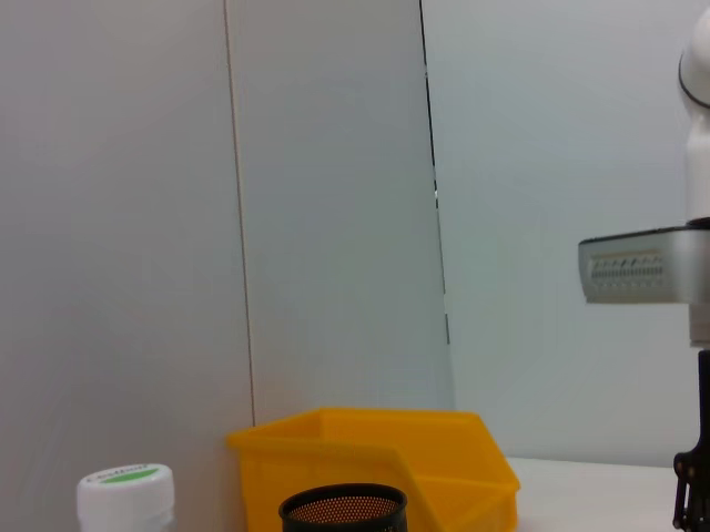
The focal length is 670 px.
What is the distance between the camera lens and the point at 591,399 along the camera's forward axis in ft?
2.886

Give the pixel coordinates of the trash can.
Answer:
(377, 444)

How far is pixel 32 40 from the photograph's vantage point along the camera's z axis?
20.09 inches

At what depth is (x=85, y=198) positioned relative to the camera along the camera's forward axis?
0.535 meters

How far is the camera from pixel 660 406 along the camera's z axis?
0.837 m

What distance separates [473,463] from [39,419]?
14.17 inches

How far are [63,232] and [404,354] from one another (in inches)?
19.31

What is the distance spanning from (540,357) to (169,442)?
1.756 feet

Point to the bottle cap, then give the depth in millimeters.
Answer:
(125,492), 242 millimeters

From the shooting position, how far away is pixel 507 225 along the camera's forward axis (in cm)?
94.8

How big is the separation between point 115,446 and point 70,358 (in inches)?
3.15

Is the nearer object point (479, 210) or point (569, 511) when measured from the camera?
point (569, 511)

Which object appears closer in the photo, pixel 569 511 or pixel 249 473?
pixel 249 473

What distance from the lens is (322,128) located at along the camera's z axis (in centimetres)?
79.6

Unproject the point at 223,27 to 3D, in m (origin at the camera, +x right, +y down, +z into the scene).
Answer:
(-0.123, -0.241, 0.677)

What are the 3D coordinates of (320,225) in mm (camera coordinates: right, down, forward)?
(-31, -50, 772)

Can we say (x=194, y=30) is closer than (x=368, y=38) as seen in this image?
Yes

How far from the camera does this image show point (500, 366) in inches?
37.22

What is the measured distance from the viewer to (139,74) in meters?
0.587
